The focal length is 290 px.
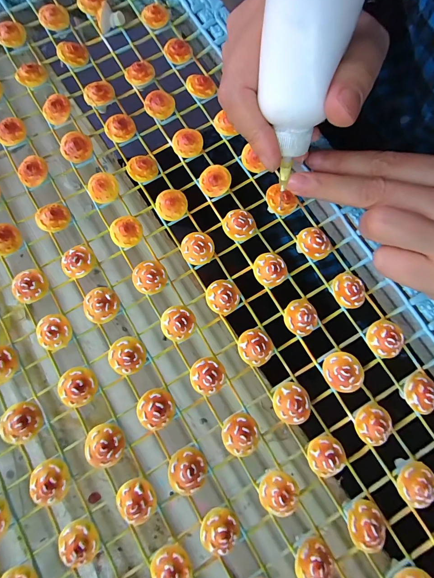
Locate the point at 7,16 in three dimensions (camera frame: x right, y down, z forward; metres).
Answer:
(-0.154, -0.200, 0.168)

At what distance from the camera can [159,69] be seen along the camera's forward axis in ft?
0.581

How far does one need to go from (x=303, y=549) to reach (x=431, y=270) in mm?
150

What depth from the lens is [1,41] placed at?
0.159 metres

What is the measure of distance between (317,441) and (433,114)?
0.194m

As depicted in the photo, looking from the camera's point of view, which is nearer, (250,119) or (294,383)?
(250,119)

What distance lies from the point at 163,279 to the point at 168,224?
3.6 centimetres

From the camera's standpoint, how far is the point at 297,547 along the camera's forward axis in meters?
0.170

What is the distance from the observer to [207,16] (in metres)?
0.179

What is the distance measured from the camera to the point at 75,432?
19.2cm

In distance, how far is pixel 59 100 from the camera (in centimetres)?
16.2

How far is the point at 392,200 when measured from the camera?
0.149m

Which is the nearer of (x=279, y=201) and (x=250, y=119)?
(x=250, y=119)

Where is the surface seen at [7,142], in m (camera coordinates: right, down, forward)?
(-0.136, -0.096, 0.161)

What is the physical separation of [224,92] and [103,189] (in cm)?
9.1

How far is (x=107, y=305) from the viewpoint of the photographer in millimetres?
163

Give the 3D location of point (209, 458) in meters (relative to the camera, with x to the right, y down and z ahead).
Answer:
(-0.006, 0.099, 0.194)

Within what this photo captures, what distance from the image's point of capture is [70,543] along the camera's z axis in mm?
153

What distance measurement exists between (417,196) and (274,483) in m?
0.162

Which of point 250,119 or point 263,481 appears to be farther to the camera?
point 263,481

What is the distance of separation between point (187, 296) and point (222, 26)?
196 mm
